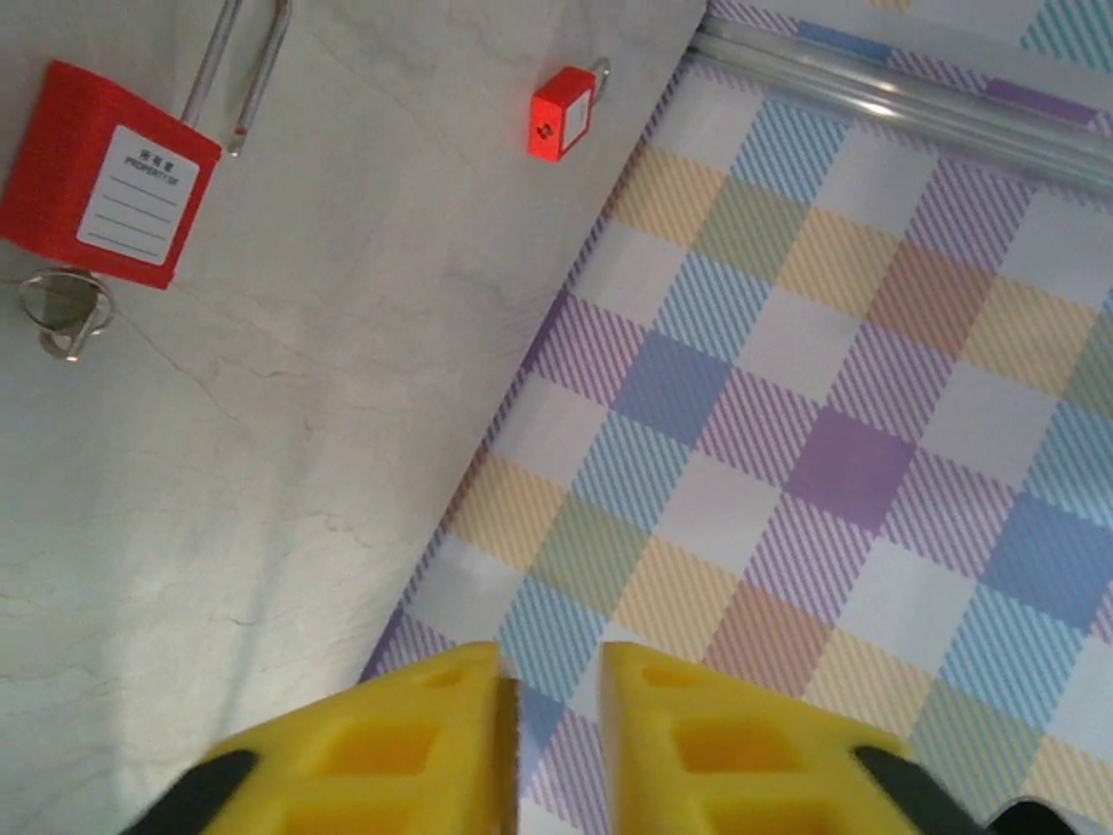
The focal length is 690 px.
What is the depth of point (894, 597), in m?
0.59
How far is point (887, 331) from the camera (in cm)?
62.8
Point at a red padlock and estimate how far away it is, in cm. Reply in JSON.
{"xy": [106, 187], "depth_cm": 16.7}
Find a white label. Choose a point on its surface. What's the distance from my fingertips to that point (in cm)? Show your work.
Where the fingertips would meet: at (552, 678), depth ≈ 9.3 cm
White label: at (145, 181), depth ≈ 17.6 cm
Ahead = object depth - fingertip depth = 17.6 - 9.3 = 8.3 cm
Right of the fingertips ≈ -10.5 cm
Down from the fingertips ≈ -9.7 cm
Distance = sqrt(ahead^2 + right^2 + down^2) = sqrt(8.3^2 + (-10.5)^2 + (-9.7)^2) = 16.5 cm
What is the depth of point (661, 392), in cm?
65.5
